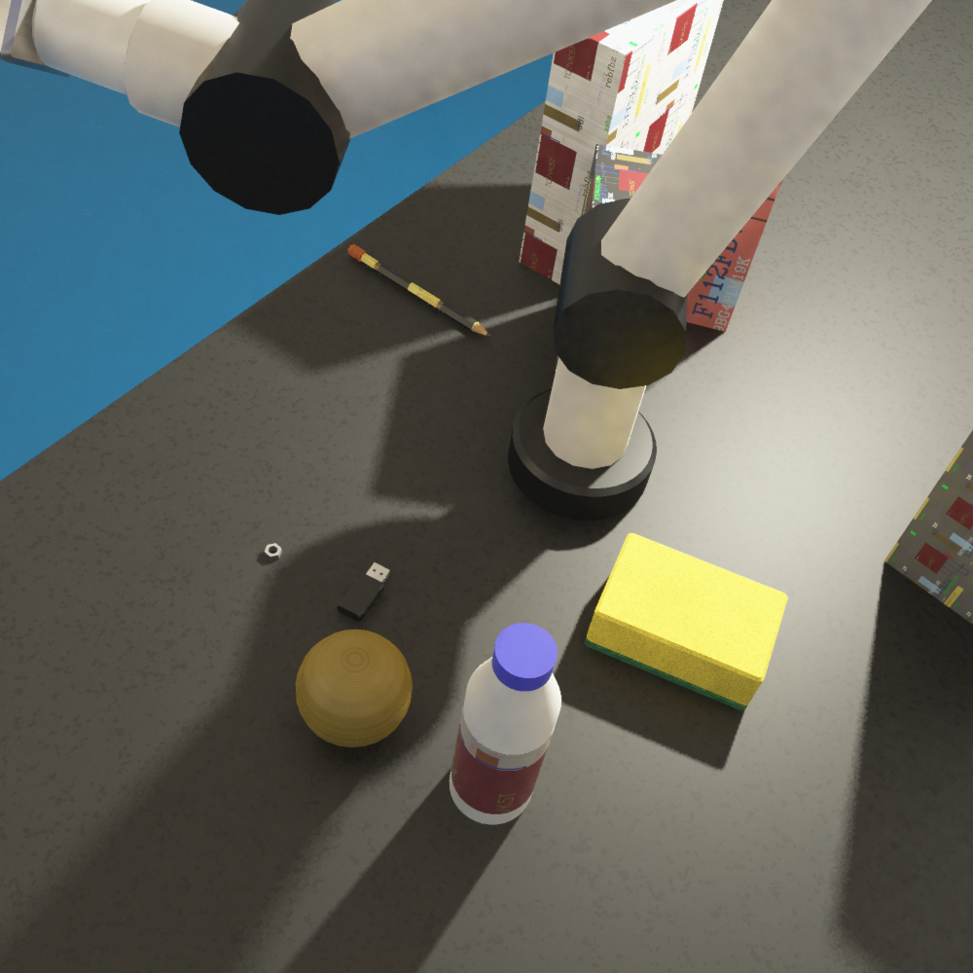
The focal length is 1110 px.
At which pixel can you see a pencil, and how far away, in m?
(416, 290), 0.893 m

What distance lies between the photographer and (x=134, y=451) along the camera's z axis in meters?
0.771

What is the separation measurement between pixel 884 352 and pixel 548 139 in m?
0.330

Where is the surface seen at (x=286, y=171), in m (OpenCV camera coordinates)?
(-0.098, -0.154, 0.545)

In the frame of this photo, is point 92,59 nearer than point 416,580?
Yes

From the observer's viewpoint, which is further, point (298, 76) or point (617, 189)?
point (617, 189)

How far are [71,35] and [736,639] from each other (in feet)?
1.623

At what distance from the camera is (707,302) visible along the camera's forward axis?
894mm

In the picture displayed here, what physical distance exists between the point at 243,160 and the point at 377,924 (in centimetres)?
40.0

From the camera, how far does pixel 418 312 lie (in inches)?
35.00

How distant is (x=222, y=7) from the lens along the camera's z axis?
2.399m

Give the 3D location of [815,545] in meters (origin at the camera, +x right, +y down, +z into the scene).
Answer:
(0.232, 0.042, 0.784)

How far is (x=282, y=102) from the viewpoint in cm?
51.5

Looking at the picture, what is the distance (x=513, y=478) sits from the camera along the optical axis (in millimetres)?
786

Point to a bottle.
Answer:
(506,726)

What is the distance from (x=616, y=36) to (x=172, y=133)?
1.538 m

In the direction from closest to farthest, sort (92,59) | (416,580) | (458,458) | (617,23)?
1. (617,23)
2. (92,59)
3. (416,580)
4. (458,458)

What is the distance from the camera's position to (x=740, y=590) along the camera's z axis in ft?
2.308

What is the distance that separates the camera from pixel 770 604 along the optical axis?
699mm
